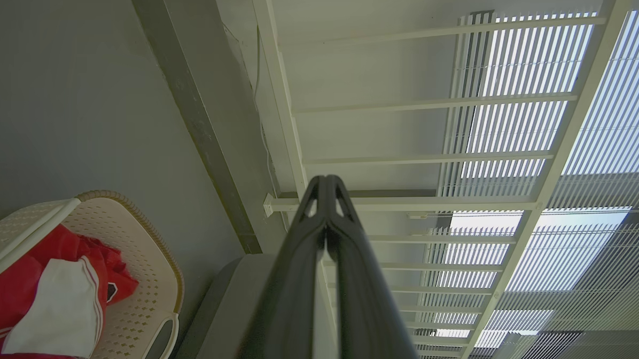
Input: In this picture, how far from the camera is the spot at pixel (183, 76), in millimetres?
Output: 613mm
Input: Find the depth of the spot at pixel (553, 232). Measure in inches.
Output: 45.6in
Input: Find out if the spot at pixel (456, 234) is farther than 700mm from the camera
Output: Yes
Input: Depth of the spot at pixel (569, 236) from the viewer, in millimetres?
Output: 1163mm
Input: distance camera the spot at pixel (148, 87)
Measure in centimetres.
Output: 57.2cm
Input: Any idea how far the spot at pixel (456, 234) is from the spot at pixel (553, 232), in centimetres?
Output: 45.8cm
